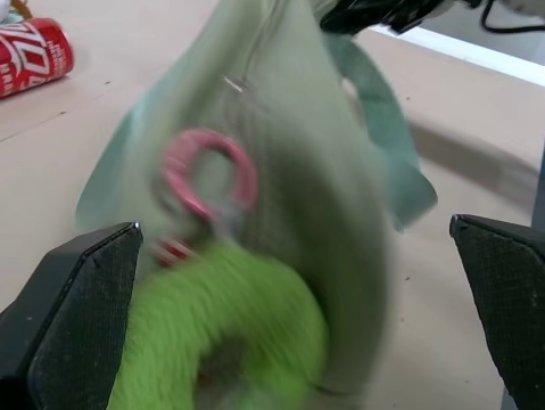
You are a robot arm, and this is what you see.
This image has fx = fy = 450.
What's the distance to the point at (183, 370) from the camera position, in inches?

4.0 inches

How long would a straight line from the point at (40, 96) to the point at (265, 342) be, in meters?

0.370 meters

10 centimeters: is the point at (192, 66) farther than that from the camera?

Yep

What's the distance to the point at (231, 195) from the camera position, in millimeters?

131 millimeters

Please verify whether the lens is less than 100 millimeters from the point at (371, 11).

Nope

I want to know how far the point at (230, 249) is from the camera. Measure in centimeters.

12.2 centimeters

